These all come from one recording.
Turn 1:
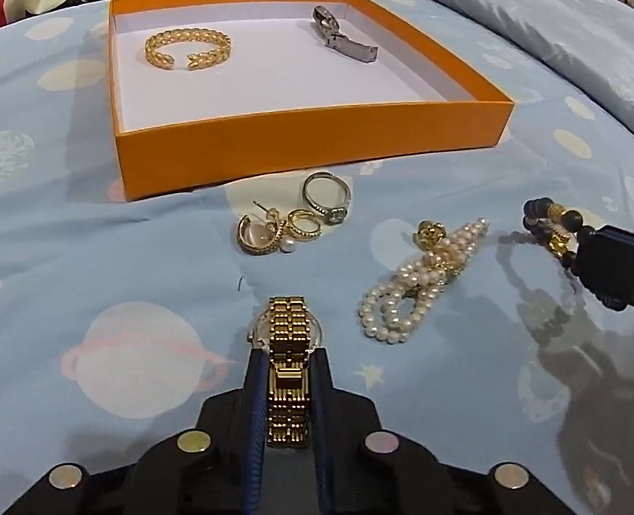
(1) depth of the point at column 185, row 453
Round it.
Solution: 0.07 m
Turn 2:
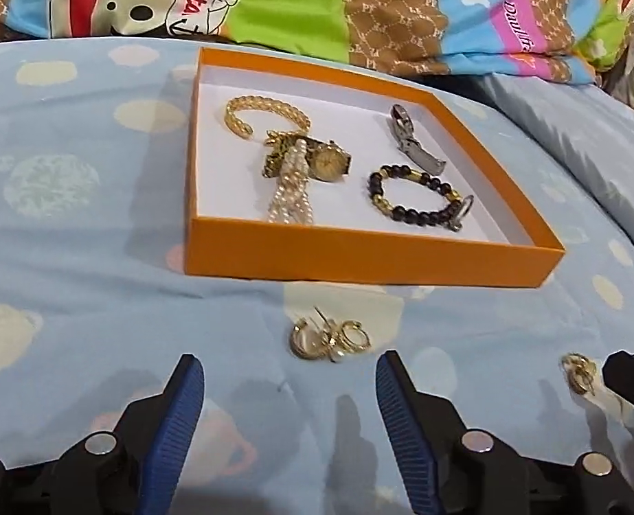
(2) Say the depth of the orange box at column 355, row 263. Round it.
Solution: 0.18 m
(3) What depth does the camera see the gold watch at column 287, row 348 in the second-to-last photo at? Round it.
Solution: 0.12 m
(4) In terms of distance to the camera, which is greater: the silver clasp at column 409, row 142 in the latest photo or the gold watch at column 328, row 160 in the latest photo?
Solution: the silver clasp
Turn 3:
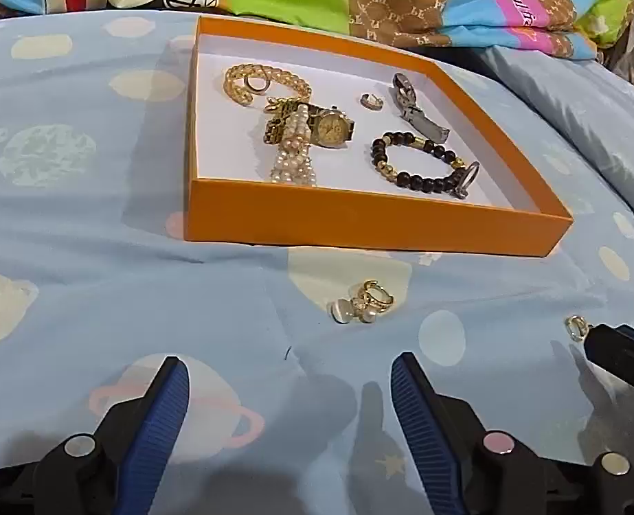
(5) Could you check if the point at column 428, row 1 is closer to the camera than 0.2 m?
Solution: no
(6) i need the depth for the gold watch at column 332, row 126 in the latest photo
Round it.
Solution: 0.24 m
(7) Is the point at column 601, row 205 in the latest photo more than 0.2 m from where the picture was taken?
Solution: yes
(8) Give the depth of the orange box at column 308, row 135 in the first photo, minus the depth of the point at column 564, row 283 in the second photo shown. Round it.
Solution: -0.08 m
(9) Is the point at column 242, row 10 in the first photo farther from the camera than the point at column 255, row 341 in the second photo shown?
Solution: yes
